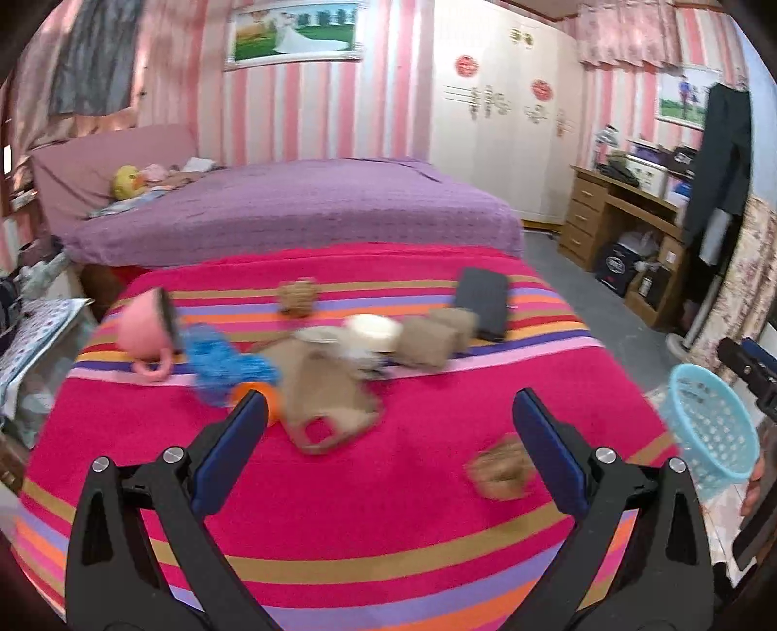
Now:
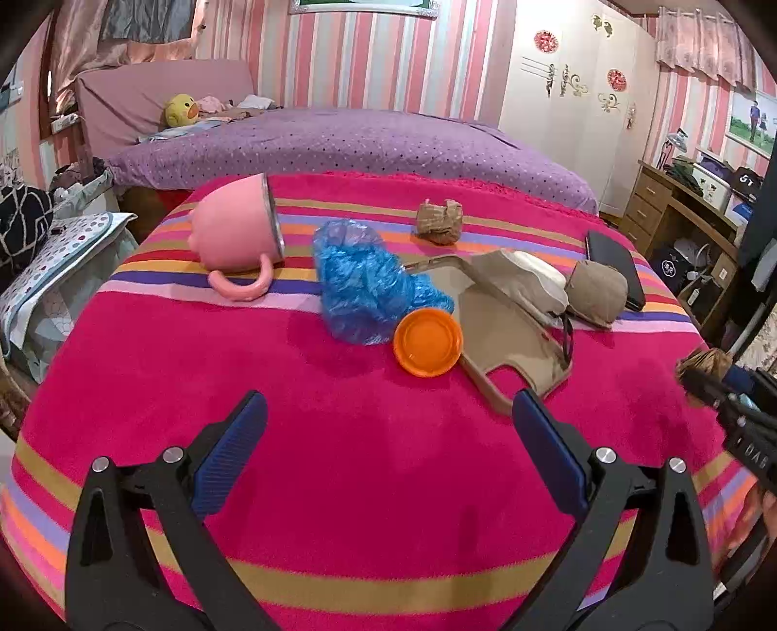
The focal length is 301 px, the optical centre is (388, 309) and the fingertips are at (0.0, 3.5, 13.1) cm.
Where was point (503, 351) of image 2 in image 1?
[323, 405]
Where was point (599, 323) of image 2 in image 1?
[430, 368]
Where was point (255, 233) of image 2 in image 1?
[155, 334]
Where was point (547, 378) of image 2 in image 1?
[355, 425]
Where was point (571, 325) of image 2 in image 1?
[394, 376]
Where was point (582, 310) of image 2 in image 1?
[411, 359]
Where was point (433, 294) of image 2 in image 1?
[259, 369]
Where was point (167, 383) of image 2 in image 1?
[112, 439]
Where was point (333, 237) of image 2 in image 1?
[195, 337]
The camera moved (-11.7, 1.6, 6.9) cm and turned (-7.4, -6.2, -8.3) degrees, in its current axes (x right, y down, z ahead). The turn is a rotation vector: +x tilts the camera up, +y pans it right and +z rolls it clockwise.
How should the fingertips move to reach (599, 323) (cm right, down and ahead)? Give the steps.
Same point in image 1: (430, 368)
Lens distortion: too large to triangulate
Depth by eye ≈ 21.4 cm
Right of the camera ≈ 18.3 cm
Down from the camera ≈ 1.3 cm
Offset = (right, down, depth) − fingertips = (18.3, 1.3, 21.4) − (0.0, 3.5, 13.1) = (18.3, -2.2, 8.3) cm
Between the fingers? no
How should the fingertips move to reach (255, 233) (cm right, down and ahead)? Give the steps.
Same point in image 1: (155, 334)
Lens distortion: too large to triangulate
Depth by eye ≈ 19.5 cm
Right of the camera ≈ -9.5 cm
Down from the camera ≈ -5.4 cm
Offset = (right, down, depth) − fingertips = (-9.5, -5.4, 19.5) − (0.0, 3.5, 13.1) = (-9.5, -8.9, 6.4) cm
Between the fingers? no
